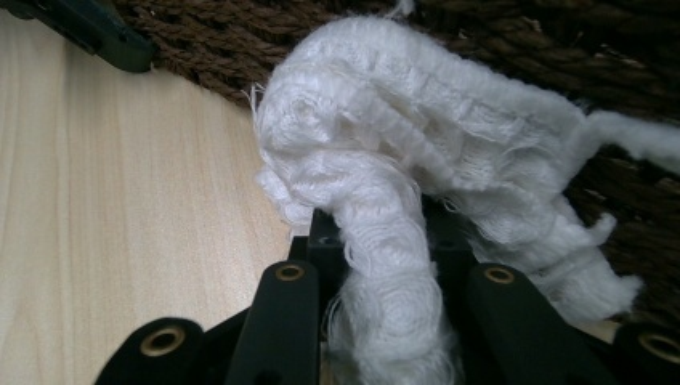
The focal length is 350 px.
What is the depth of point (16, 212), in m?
0.137
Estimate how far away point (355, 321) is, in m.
0.072
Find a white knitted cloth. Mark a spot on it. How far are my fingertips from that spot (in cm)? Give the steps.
Where the fingertips would meet: at (367, 212), depth ≈ 11.2 cm
White knitted cloth: at (390, 122), depth ≈ 7.7 cm
Forward = object depth - fingertip depth = 7.7 - 11.2 = -3.5 cm
Right of the fingertips ≈ 0.2 cm
Down from the fingertips ≈ -2.2 cm
Distance = √(forward² + right² + down²) = √((-3.5)² + 0.2² + (-2.2)²) = 4.1 cm
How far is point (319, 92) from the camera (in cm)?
7.7
